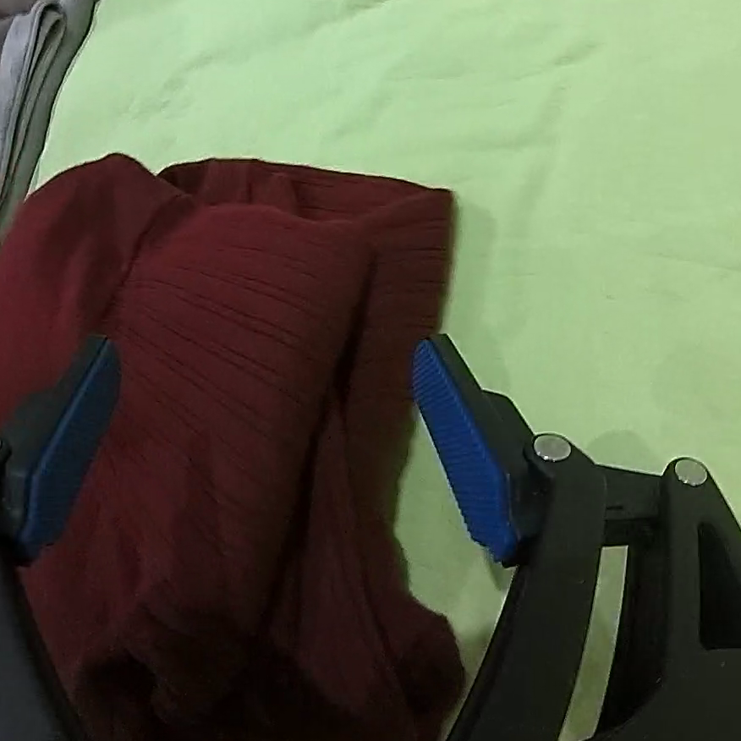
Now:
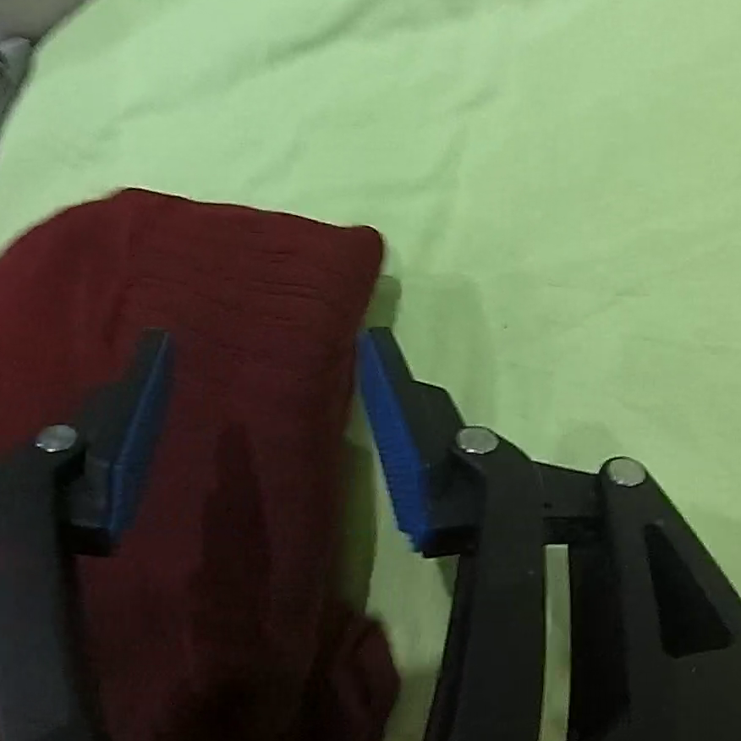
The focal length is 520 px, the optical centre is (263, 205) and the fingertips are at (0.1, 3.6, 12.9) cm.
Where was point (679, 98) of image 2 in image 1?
out of view
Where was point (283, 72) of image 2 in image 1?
[365, 20]
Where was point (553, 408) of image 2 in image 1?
[652, 386]
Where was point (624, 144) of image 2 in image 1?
[732, 106]
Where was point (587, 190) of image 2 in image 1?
[695, 153]
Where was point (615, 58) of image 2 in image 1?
[718, 15]
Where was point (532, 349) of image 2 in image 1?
[631, 321]
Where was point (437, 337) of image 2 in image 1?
[535, 304]
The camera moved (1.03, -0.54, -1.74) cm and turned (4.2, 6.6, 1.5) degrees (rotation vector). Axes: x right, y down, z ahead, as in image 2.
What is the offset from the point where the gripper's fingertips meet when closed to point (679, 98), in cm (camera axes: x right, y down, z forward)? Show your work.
In image 1: out of view, so can't triangulate
Estimated depth ≈ 14.1 cm
Right of the camera ≈ 15.1 cm
Down from the camera ≈ -3.9 cm
From the fingertips = (right, down, depth) − fingertips = (15.1, -3.9, 14.1) − (0.1, 3.6, 12.9) = (15.0, -7.5, 1.2) cm
If I closed now, would that point be between the fingertips? no
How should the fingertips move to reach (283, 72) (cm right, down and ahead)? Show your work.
In image 1: (365, 20)
Lens distortion: too large to triangulate
Estimated depth ≈ 30.1 cm
Right of the camera ≈ 1.2 cm
Down from the camera ≈ -7.9 cm
From the fingertips = (right, down, depth) − fingertips = (1.2, -7.9, 30.1) − (0.1, 3.6, 12.9) = (1.1, -11.5, 17.2) cm
If I closed now, would that point be between the fingertips? no
